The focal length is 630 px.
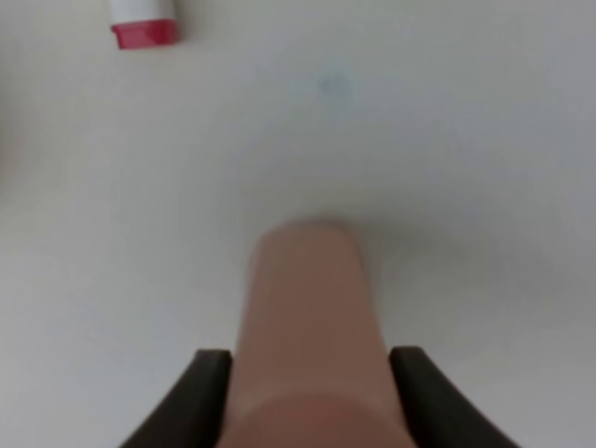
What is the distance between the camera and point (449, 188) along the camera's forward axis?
16.3cm

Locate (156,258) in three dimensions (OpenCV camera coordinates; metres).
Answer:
(-0.038, 0.009, 0.166)

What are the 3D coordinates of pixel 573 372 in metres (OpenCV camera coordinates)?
(0.046, 0.025, 0.107)

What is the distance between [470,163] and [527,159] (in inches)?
0.57

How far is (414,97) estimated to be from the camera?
158mm

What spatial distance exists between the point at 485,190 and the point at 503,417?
0.066m

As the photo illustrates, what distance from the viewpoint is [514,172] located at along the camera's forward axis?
0.534ft

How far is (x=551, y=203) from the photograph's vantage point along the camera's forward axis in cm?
16.5

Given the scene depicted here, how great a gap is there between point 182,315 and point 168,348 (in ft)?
0.034

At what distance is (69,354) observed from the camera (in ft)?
0.565

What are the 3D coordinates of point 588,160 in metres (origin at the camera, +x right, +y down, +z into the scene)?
(0.074, -0.016, 0.163)

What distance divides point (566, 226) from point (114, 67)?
122mm

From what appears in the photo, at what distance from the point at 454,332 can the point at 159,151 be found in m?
0.093

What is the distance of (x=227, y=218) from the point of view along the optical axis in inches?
6.46

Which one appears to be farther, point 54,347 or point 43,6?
point 54,347

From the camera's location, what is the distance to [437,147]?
161mm

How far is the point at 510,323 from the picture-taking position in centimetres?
17.3

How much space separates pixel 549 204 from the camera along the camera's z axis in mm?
165

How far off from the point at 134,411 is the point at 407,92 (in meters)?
0.114
